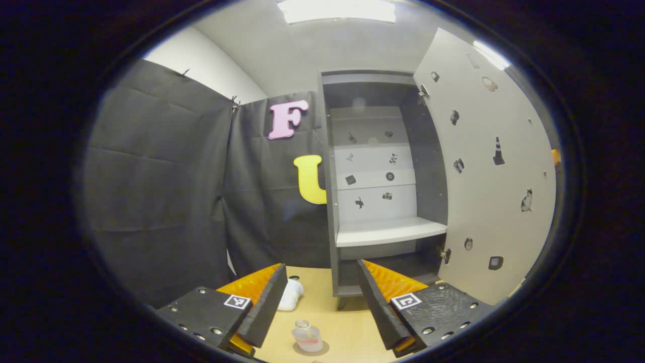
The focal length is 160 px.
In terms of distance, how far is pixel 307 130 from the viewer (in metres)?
1.05

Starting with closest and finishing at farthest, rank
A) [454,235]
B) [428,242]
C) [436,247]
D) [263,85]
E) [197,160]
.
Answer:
[454,235] < [436,247] < [428,242] < [197,160] < [263,85]

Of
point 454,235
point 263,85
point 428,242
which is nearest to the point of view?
point 454,235

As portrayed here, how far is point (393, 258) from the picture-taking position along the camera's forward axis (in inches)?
24.69

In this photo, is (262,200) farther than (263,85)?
No

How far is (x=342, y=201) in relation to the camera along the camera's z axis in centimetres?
72.8

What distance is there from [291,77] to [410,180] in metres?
2.81

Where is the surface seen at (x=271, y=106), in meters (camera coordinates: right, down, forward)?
(-0.410, -0.730, 1.139)

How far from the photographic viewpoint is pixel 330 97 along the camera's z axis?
2.090ft

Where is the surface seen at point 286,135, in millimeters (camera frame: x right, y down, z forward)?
(-242, -387, 1060)

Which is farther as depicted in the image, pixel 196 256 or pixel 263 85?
pixel 263 85

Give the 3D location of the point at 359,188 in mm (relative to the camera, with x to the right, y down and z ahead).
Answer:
(174, 21, 725)

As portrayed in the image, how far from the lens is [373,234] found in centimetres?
48.8

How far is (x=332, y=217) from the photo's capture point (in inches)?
16.64

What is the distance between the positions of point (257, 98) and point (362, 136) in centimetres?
257.2

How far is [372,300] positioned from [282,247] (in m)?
0.95

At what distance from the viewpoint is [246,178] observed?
1.01 m

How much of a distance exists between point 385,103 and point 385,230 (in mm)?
696

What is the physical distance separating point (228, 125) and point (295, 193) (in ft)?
3.01

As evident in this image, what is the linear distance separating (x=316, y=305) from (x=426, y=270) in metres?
0.47

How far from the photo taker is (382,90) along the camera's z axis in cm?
55.0

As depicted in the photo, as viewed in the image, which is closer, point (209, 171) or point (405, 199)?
point (405, 199)

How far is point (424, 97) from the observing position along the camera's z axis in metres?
0.41
